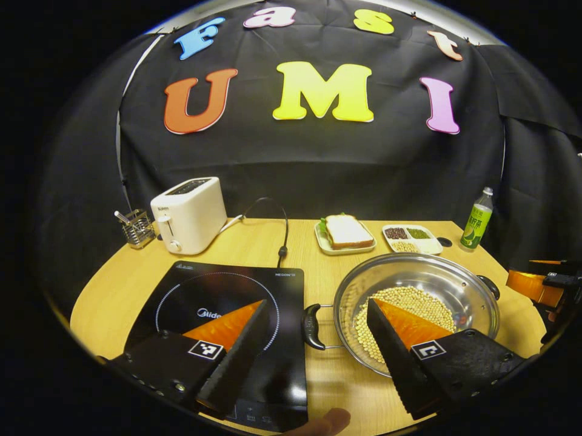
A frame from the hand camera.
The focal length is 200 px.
How far into the scene is the surface at <275, 201>, counting from the camera? Tell me briefly.
Roughly 70.1 centimetres.
How far into the scene is the plate seen at <329, 251>, counting from the camera? Tell me briefly.
Roughly 41.0 centimetres.
How far into the scene is the surface at <253, 245>, counting from the camera? Tell me briefly.
Roughly 47.4 centimetres.
How far into the scene is the surface at <300, 93>, counting from the camera? Tell me briefly.
Roughly 54.1 centimetres.
How far into the scene is the induction cooktop seen at <216, 292>, counting from the camera? Tell me briefly.
Roughly 26.3 centimetres.
